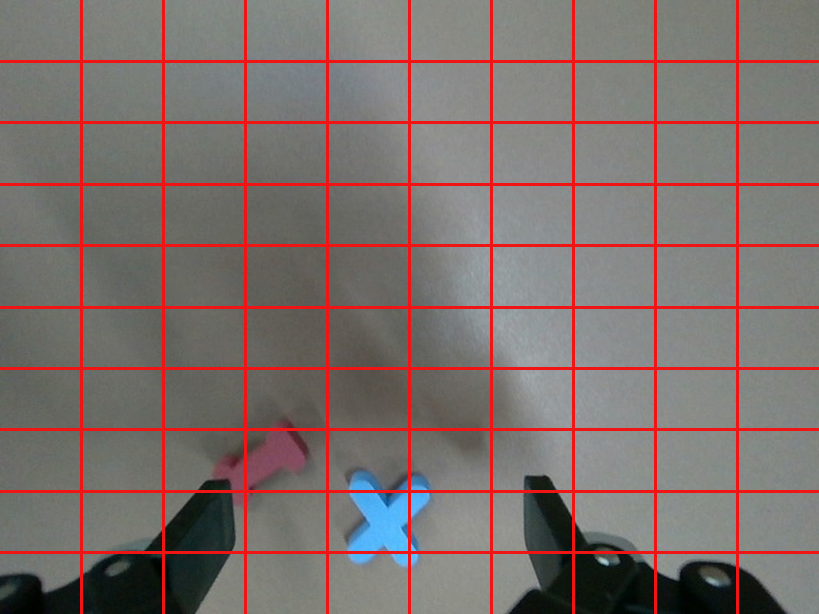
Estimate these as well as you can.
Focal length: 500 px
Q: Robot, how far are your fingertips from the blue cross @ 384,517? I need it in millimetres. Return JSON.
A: {"estimate_mm": 18}
